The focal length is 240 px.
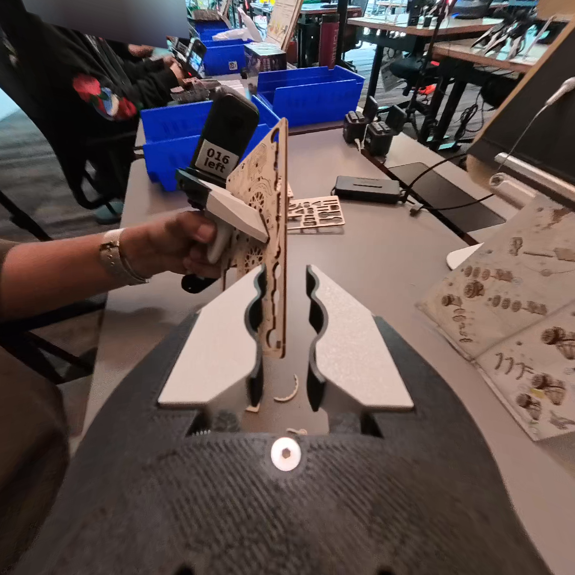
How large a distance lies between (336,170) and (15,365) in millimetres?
643

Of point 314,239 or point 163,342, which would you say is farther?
point 314,239

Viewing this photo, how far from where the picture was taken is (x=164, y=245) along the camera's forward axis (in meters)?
0.26

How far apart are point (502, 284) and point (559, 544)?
21.7 cm

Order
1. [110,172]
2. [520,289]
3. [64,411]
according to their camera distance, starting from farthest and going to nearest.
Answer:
[110,172]
[64,411]
[520,289]

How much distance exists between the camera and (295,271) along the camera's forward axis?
0.38 m

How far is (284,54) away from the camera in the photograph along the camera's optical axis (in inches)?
31.22

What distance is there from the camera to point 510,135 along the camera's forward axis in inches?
10.63

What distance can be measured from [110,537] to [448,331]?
0.34 meters

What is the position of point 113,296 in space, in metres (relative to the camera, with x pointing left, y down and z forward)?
(0.261, 0.013, 0.361)

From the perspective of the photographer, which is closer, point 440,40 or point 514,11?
point 514,11

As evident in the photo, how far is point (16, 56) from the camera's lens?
0.71 meters

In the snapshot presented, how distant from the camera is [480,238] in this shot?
42.0 centimetres

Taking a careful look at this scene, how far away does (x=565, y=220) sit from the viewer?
21.1cm

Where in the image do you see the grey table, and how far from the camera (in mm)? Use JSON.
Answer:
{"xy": [388, 248], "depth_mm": 410}

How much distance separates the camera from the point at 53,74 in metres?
0.72

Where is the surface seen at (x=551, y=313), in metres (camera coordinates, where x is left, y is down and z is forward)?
(-0.249, 0.024, 0.228)

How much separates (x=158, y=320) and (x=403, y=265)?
14.77 inches
